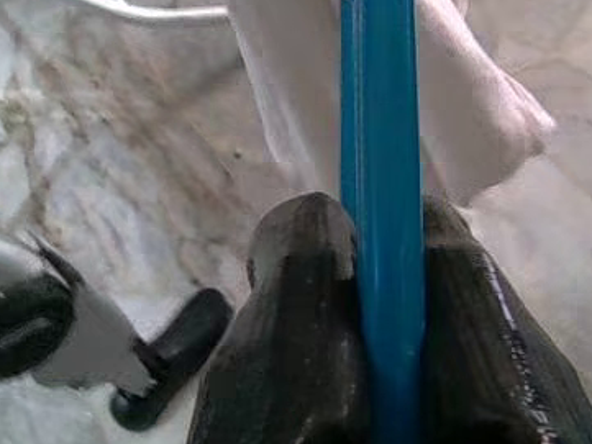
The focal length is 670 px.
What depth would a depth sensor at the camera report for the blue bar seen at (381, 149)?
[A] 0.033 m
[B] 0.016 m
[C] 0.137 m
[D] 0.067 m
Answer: D
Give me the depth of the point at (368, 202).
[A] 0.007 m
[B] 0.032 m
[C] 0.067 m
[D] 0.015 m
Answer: C
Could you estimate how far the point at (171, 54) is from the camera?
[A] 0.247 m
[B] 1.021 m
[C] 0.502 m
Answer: B
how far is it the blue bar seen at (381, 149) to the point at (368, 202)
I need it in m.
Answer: 0.006 m
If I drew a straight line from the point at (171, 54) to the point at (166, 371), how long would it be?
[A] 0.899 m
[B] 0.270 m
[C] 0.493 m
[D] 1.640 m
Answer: C
